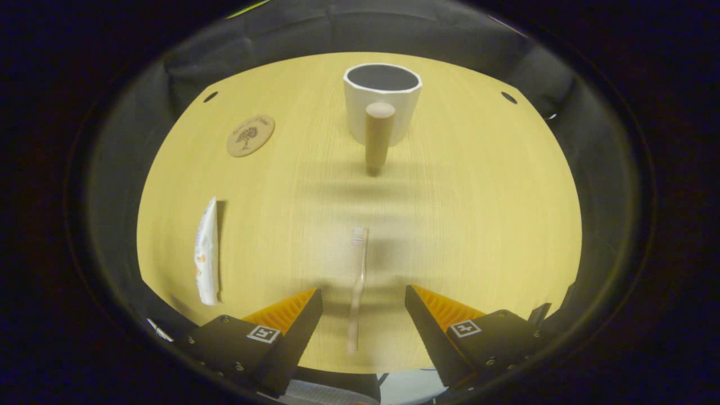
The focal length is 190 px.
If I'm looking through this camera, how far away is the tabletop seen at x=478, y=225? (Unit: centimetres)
About 19.1 cm from the camera.
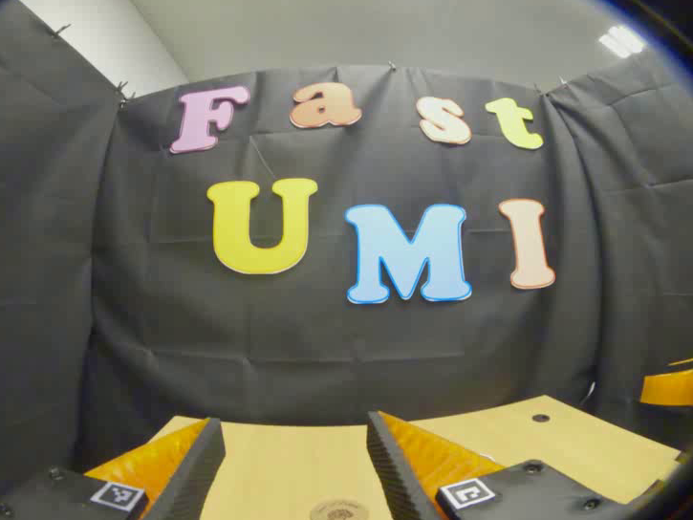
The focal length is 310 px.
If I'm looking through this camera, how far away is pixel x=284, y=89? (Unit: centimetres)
About 122.0 cm from the camera.
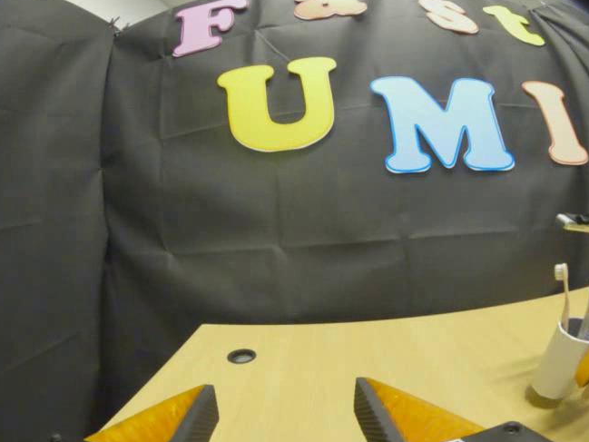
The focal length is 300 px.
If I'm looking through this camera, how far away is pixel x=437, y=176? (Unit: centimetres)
About 73.7 cm from the camera.
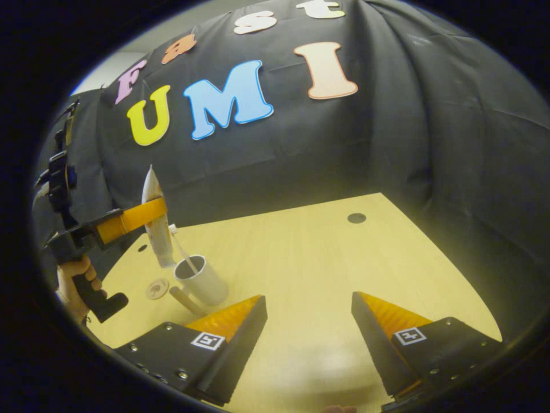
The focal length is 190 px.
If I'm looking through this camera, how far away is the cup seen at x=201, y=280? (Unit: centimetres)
About 30.0 cm from the camera.
